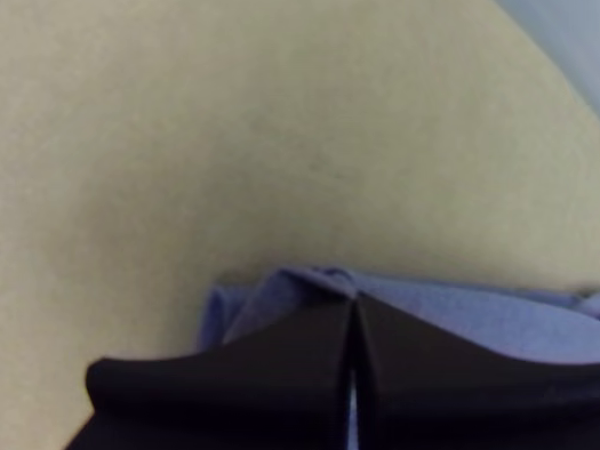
[request] Length of the straight line joining the point at x=40, y=15 and the point at x=104, y=207 in cm?
[reply] 7.7cm
[request] i need the depth for the point at x=465, y=402
Answer in cm.
[reply] 3.7cm
[request] Depth of the point at x=54, y=45 from the viewer in cm?
[reply] 11.2cm
[request] Please compute the straight-line distance between the point at x=289, y=168 and the point at x=465, y=402. Answer in cm.
[reply] 12.8cm
[request] For the log: distance between the point at x=478, y=235 and the point at x=488, y=294 in cm?
[reply] 3.4cm
[request] Is the point at x=40, y=15 at a shallower depth than the point at x=478, y=235?
[reply] yes
[request] Give me the range from the camera to the point at x=104, y=207. Answer in cm.
[reply] 12.8cm
[request] Give the depth of the point at x=488, y=294 relative to the camera. Answer in cm.
[reply] 20.4cm
